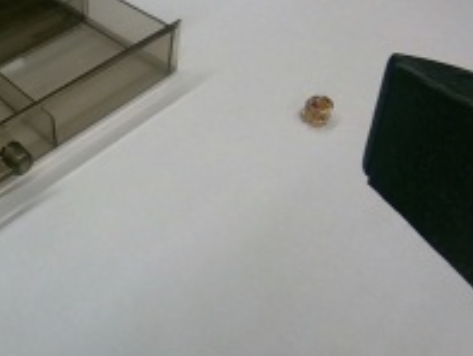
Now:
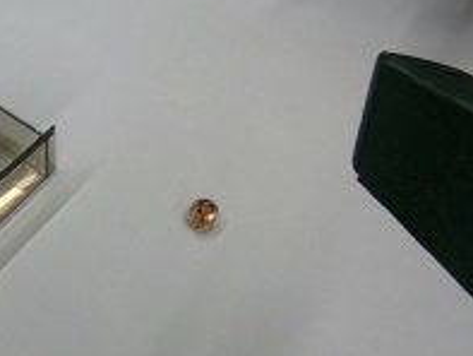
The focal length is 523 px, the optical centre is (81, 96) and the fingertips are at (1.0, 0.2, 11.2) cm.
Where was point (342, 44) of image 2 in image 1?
out of view
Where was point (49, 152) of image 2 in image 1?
[173, 48]
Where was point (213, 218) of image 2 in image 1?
[328, 113]
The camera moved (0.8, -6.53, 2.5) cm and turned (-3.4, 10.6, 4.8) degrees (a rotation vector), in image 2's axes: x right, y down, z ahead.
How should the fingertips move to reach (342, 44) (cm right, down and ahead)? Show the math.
Same point in image 1: out of view, so can't triangulate
Depth ≈ 31.4 cm
Right of the camera = (x - centre x) × depth / focal length = (342 - 81) × 31.4 / 523 = 15.7 cm
Down from the camera = (y - centre y) × depth / focal length = (44 - 96) × 31.4 / 523 = -3.1 cm
Offset = (right, down, depth) - fingertips = (15.7, -3.1, 31.4) - (1.0, 0.2, 11.2) = (14.7, -3.3, 20.2) cm
Would the fingertips close on that exact spot? no
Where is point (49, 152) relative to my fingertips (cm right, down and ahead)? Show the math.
Same point in image 1: (173, 48)
Lens distortion: small
With the camera's turn undone = (173, 48) rotated by (3.4, -10.6, -4.8) degrees = (70, 14)
Parallax in y = 14 - 152 = -138 px
Pixels from centre = 14 - 96 = -82 px
Depth = (focal length × move down - pixels from centre × move ahead) / parallax = (523 × (-6.53) - (-82) × 2.5) / (-138) = (-3415.19 - (-205)) / (-138) = -3210.19 / (-138) = 23.3 cm
Right of the camera = (x - centre x) × depth / focal length = (49 - 81) × 23.3 / 523 = -1.4 cm
Down from the camera = (y - centre y) × depth / focal length = (152 - 96) × 23.3 / 523 = 2.5 cm
Offset = (right, down, depth) - fingertips = (-1.4, 2.5, 23.3) - (1.0, 0.2, 11.2) = (-2.4, 2.3, 12.1) cm
Would the fingertips close on that exact spot? no
